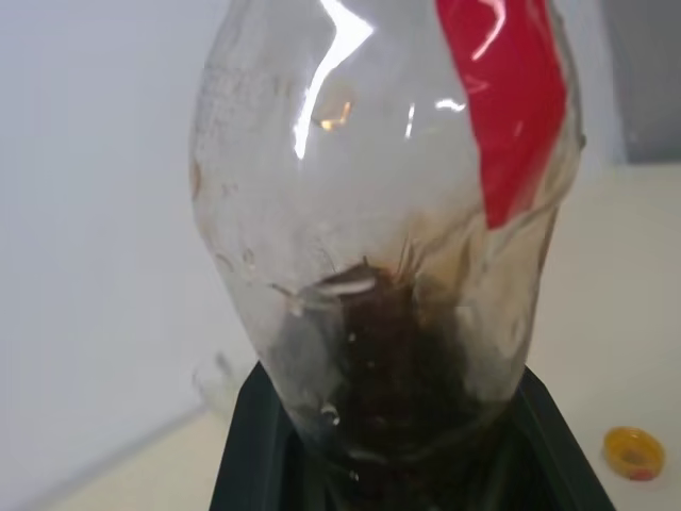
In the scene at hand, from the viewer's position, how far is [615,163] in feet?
2.592

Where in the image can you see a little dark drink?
[396, 367]

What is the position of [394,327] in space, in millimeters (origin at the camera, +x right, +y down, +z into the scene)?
(10, 13, 80)

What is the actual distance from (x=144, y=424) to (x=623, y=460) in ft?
1.533

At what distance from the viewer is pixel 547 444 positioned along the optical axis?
6.6cm

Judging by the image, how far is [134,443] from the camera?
464mm

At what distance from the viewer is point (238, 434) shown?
2.58 inches

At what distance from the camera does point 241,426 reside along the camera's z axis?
0.218ft

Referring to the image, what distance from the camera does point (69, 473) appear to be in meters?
0.455

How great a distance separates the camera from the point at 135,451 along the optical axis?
448mm

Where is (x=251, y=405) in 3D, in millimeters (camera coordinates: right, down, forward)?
(-14, 24, 69)

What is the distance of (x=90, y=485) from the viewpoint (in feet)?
1.382

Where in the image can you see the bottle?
(394,213)
